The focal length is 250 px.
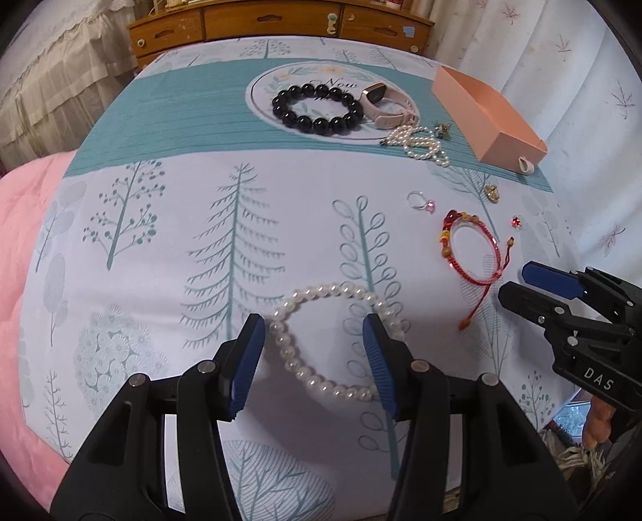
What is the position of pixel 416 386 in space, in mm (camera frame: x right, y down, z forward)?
(32, 43, 66)

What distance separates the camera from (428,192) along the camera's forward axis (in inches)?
7.32

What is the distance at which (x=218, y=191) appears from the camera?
16.7 centimetres

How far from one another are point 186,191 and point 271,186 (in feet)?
0.22

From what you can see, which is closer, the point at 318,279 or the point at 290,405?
the point at 290,405

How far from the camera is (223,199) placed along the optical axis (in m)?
0.16

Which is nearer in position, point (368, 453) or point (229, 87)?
point (368, 453)

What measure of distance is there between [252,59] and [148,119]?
0.18 metres

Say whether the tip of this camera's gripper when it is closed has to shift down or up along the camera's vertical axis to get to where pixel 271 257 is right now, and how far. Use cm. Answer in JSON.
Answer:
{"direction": "up", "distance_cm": 3.2}

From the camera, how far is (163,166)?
17.5cm

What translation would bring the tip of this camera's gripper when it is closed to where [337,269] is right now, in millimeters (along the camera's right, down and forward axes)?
(14, -25, 20)

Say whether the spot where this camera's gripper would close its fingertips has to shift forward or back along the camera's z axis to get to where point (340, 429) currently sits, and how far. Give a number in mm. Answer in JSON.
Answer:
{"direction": "back", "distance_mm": 21}

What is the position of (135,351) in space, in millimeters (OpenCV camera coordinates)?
(-112, 61, 113)

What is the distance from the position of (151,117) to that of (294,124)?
0.18 meters

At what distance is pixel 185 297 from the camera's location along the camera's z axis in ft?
0.43

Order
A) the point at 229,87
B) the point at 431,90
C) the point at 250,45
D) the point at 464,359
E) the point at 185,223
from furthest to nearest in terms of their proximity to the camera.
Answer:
the point at 250,45 > the point at 431,90 > the point at 229,87 > the point at 185,223 > the point at 464,359

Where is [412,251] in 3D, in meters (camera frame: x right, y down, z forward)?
(0.067, -0.001, 0.160)

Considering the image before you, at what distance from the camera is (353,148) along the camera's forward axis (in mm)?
198

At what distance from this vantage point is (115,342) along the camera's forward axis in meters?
0.11

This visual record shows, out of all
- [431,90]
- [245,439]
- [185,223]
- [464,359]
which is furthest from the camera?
[431,90]

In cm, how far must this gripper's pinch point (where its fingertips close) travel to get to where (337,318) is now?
1.5

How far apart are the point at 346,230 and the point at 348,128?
11.3 cm

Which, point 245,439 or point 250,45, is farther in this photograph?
point 250,45

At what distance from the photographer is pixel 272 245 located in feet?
0.50

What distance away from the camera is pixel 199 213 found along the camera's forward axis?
0.517 feet

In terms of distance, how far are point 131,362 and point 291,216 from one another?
14.5 cm

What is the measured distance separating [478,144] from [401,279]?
202 mm
